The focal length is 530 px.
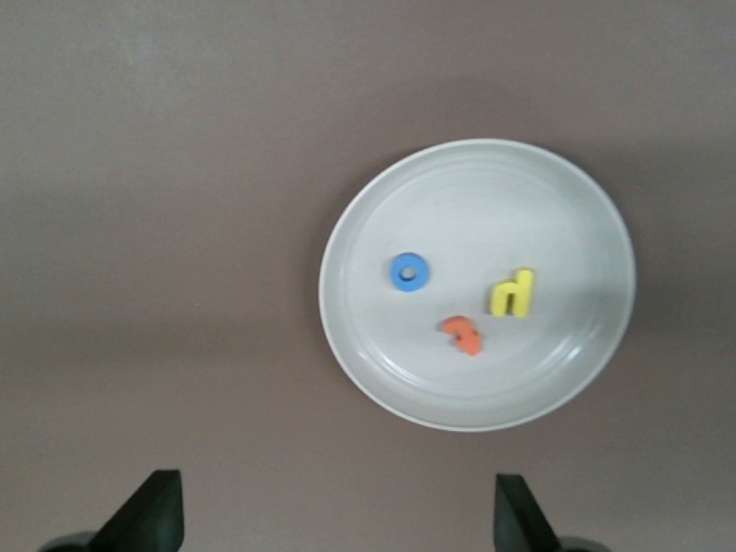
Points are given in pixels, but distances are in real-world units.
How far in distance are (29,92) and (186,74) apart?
0.103 m

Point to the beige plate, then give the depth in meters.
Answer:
(485,209), 0.334 meters

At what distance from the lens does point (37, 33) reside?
1.077ft

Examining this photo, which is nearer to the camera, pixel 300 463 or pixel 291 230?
pixel 291 230

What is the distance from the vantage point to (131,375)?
40.1cm

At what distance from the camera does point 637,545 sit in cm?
41.5

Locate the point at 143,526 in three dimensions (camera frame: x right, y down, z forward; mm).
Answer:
(-53, 59, 124)

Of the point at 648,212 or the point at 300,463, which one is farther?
the point at 300,463

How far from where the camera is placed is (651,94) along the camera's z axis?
0.312 m

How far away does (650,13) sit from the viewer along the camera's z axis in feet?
0.982

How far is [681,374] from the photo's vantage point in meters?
0.367

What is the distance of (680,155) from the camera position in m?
0.322

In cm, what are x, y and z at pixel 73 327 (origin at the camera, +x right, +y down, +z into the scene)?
(-21.6, 3.8, 39.1)

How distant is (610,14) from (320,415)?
0.323m

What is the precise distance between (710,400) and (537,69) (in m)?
0.263

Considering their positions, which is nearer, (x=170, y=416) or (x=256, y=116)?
(x=256, y=116)

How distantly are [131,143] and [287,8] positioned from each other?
0.131m

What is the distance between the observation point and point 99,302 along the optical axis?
15.08 inches
